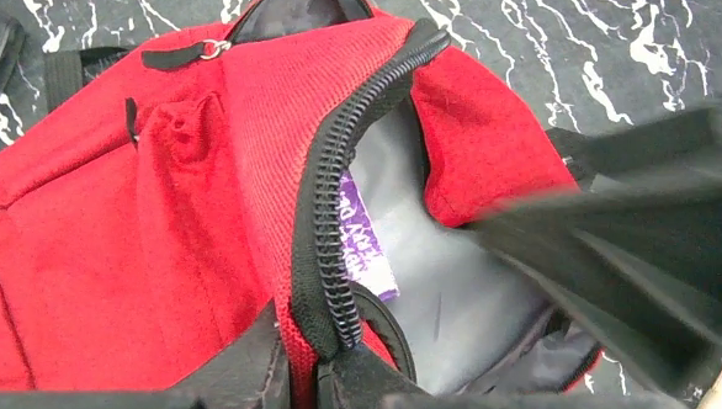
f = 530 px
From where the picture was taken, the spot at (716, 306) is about 144 mm away.
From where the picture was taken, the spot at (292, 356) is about 103 mm away.
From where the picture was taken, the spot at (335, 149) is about 109 mm away.
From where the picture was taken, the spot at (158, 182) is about 277 mm away.
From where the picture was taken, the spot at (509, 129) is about 390 mm away.
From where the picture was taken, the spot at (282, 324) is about 104 mm away.
